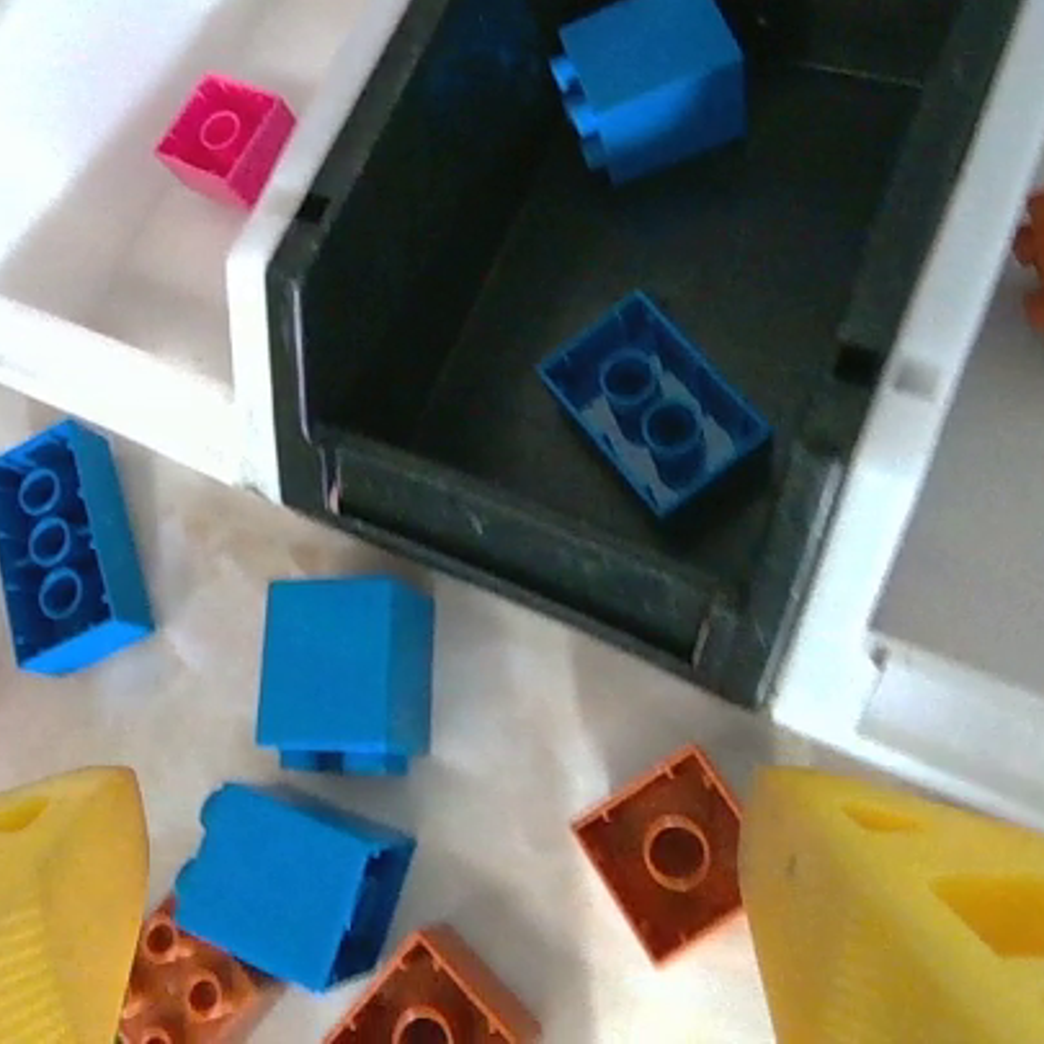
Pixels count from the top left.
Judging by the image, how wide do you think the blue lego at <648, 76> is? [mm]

Approx. 45 mm

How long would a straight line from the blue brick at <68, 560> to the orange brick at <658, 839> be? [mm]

Approx. 169 mm

